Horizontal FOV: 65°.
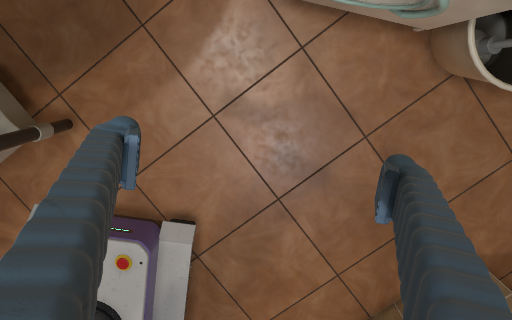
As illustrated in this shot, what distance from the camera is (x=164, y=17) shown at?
1.19 m

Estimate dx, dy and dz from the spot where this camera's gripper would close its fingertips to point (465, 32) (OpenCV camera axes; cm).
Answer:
(49.0, -30.4, 64.0)

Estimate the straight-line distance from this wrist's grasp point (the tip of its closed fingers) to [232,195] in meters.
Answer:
1.02

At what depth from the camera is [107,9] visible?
3.900 feet

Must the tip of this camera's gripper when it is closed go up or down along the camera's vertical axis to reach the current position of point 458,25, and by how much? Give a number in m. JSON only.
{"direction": "up", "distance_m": 0.336}

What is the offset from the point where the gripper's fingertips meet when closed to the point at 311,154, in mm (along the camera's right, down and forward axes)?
(174, -22, 973)

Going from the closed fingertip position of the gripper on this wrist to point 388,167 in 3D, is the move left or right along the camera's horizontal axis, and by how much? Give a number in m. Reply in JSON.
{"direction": "right", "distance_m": 0.086}

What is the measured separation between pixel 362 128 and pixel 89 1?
2.976 ft

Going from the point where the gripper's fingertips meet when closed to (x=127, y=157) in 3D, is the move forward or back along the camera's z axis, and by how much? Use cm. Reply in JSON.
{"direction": "back", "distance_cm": 4.2}

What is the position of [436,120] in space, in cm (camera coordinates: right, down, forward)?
(56.2, -12.3, 124.8)

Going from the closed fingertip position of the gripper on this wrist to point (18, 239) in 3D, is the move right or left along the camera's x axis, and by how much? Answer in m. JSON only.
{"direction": "left", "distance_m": 0.068}

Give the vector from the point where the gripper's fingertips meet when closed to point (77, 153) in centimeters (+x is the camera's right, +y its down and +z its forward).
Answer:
(-9.4, -0.8, -9.8)

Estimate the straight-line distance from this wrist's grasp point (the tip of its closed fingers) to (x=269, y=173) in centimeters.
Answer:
99.0

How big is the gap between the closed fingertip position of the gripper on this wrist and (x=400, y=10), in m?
0.66

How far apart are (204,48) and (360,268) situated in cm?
88.3

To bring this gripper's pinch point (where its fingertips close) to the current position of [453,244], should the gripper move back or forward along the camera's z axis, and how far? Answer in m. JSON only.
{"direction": "back", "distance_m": 0.151}

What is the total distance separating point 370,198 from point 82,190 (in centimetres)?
123.9

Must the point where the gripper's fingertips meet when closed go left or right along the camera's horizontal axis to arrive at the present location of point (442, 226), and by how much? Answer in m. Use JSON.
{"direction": "right", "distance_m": 0.077}

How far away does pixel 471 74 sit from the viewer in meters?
1.03

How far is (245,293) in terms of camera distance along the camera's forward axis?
4.549 feet
